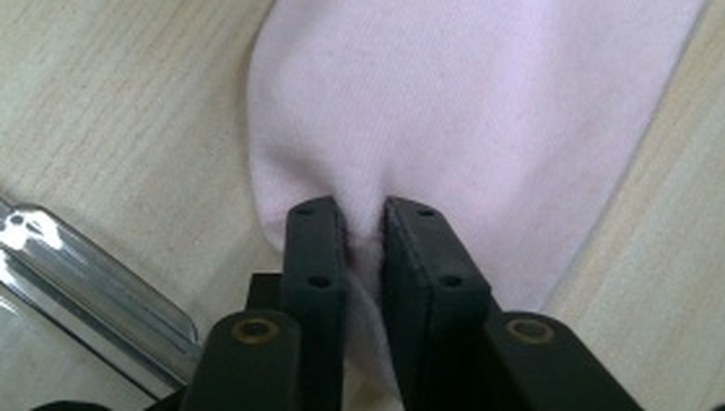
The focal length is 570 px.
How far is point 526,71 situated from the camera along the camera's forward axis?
10.9 centimetres

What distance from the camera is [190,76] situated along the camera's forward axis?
116 millimetres

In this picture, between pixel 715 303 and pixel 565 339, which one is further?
pixel 715 303

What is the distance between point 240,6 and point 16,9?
4.6cm

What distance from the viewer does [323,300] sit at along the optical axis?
73 millimetres

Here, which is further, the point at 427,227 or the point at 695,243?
the point at 695,243

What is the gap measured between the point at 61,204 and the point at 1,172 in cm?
1.4

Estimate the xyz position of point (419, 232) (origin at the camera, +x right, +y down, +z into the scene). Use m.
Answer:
(0.009, 0.004, 0.089)

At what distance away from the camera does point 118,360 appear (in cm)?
10.4

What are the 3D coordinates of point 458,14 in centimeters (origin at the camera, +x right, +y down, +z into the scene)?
(1.7, -3.5, 10.8)

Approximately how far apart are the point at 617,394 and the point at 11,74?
121 mm

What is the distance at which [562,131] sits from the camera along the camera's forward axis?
0.360 feet

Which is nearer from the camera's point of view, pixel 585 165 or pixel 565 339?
pixel 565 339

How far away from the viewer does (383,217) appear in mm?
101

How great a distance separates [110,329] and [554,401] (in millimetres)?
83

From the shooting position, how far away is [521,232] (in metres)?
0.105

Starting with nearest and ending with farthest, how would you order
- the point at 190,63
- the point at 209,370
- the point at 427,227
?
the point at 209,370, the point at 427,227, the point at 190,63

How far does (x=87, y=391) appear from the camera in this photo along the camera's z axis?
0.103 metres

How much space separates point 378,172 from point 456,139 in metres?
0.016

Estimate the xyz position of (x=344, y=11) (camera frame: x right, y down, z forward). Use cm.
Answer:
(-0.4, -3.5, 10.6)

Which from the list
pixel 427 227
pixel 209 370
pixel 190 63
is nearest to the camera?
pixel 209 370

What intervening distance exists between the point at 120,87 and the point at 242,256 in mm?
43

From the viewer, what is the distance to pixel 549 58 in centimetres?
11.1
